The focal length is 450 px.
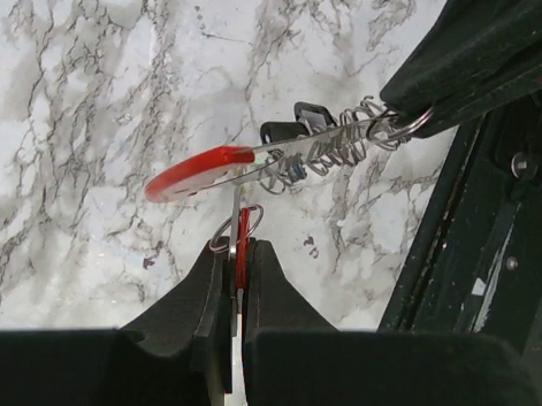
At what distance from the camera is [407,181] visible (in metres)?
0.42

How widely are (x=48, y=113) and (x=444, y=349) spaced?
36.6 cm

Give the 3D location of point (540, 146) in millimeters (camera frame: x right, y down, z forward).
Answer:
(269, -56, 451)

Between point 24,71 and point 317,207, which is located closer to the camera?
point 24,71

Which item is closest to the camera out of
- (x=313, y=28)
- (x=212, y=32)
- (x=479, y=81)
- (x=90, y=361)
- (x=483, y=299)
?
(x=90, y=361)

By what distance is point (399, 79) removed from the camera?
133mm

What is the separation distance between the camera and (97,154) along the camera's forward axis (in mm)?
349

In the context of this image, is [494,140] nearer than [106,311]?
No

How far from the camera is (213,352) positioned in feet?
0.25

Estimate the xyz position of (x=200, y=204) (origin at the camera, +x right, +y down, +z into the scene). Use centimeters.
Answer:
(-5.8, 0.1, 37.0)

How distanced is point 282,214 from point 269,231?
18 millimetres

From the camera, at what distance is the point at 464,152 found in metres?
0.44

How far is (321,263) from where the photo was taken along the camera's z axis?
0.40 m

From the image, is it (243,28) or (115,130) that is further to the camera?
(243,28)

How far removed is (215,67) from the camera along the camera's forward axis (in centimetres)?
37.6

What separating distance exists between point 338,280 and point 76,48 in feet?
0.95

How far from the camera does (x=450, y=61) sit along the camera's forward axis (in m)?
0.12

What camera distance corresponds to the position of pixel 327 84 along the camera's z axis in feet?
1.32

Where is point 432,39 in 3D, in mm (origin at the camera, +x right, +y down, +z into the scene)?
(47, -48, 132)

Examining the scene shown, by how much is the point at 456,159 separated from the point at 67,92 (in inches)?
13.94

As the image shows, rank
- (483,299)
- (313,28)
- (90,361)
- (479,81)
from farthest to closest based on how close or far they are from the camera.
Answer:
(483,299) → (313,28) → (479,81) → (90,361)

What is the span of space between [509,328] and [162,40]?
1.374 ft

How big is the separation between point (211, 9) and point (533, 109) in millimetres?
326
